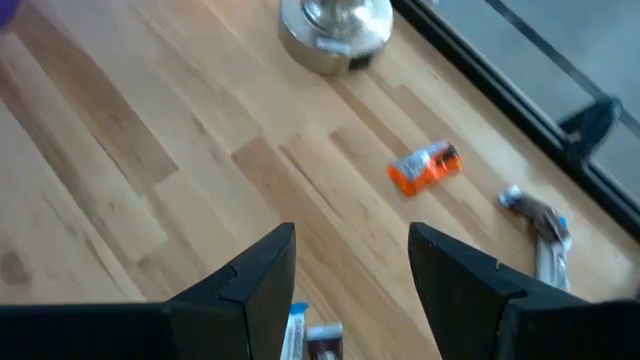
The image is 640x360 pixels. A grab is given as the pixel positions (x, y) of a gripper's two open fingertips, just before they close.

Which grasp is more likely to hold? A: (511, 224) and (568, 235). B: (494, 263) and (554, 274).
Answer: A

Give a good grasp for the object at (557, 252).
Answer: [[518, 248], [567, 221]]

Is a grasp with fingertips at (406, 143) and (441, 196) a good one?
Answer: Yes

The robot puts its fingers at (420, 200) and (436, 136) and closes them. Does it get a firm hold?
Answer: No

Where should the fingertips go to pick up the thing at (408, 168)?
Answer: [[413, 144], [443, 190]]

